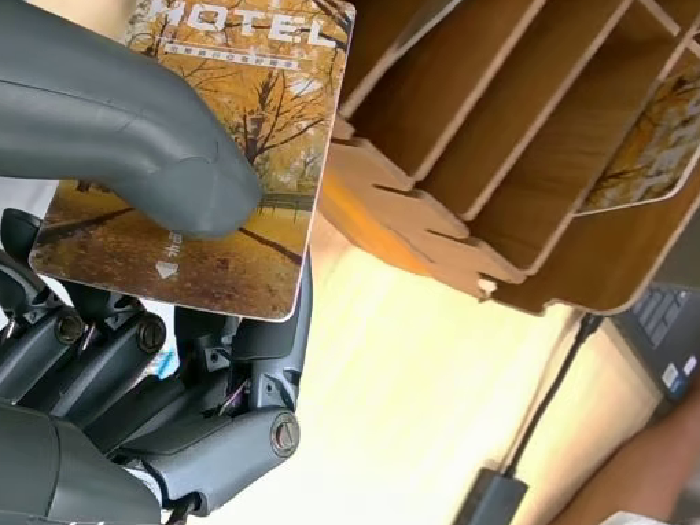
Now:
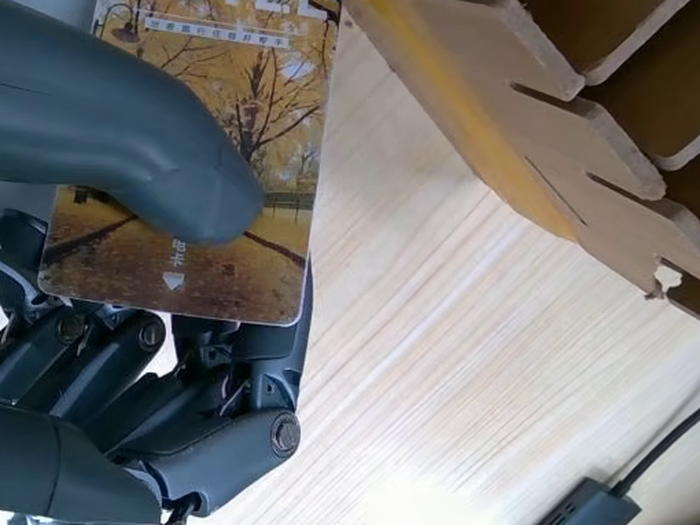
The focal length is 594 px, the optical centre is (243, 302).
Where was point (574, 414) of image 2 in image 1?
[461, 415]
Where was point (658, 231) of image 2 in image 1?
[471, 256]
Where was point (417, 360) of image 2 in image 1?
[339, 391]
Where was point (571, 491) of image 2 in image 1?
[475, 483]
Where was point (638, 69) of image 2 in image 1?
[439, 167]
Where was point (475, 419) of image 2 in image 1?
[391, 433]
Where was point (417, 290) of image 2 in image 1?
[329, 335]
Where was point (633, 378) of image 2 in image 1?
[496, 379]
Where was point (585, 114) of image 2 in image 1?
[417, 197]
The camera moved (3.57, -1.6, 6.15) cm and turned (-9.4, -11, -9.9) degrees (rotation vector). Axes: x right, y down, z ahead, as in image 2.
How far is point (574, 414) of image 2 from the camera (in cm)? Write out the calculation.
In image 1: (461, 415)
Lens distortion: small
Corrected for the turn = (461, 415) rotated by (9.4, 11, 9.9) degrees = (578, 370)
Shift in y = 370 - 414 = -44 px
Pixels from centre = 370 - 302 = 68 px
Depth = (focal length * move down - pixels from centre * move ahead) / shift = (594 * (-1.6) - 68 * 6.15) / (-44) = (-950.4 - 418.2) / (-44) = -1368.6 / (-44) = 31.1 cm
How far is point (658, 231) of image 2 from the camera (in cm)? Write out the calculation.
In image 1: (471, 256)
Lens distortion: small
Corrected for the turn = (471, 256) rotated by (9.4, 11, 9.9) degrees = (635, 202)
Shift in y = 202 - 231 = -29 px
Pixels from centre = 202 - 302 = -100 px
Depth = (focal length * move down - pixels from centre * move ahead) / shift = (594 * (-1.6) - (-100) * 6.15) / (-29) = (-950.4 - (-615)) / (-29) = -335.4 / (-29) = 11.6 cm
